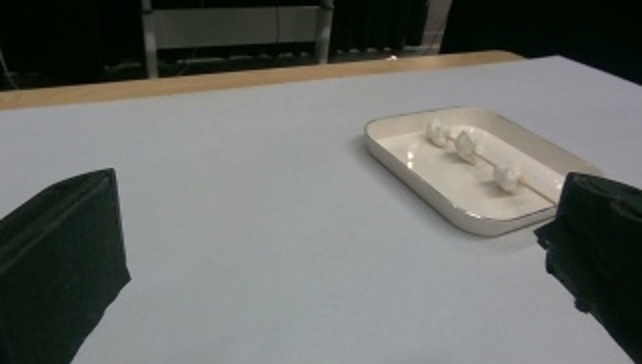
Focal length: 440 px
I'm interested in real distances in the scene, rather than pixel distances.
Give an estimate of the distance between the point at (191, 57) and the point at (375, 37). A rough figure will do.
roughly 1.1 m

Which is nearer in depth, the point at (209, 173) or the point at (167, 55)?
the point at (209, 173)

Order the point at (375, 37) and the point at (191, 57) by distance to the camera: which is closest?
the point at (191, 57)

Is the point at (377, 275) less than 0.41 m out from the lens? (yes/no)
yes

Work out which of the point at (627, 47) and the point at (183, 51) is closer to the camera.
the point at (627, 47)

